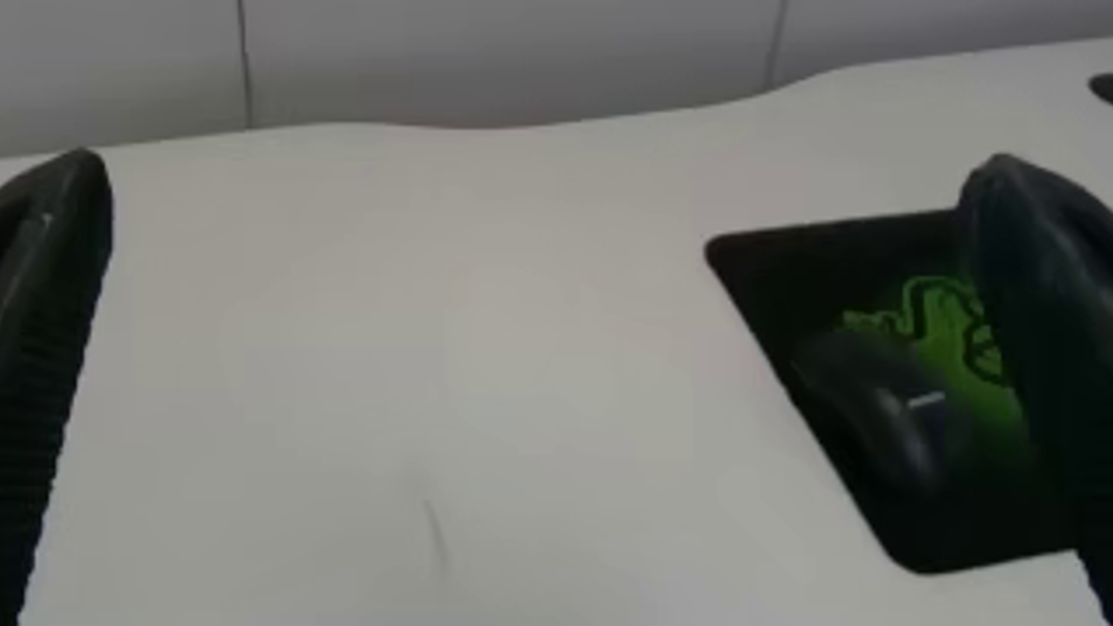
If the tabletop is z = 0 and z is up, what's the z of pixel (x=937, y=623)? 0 mm
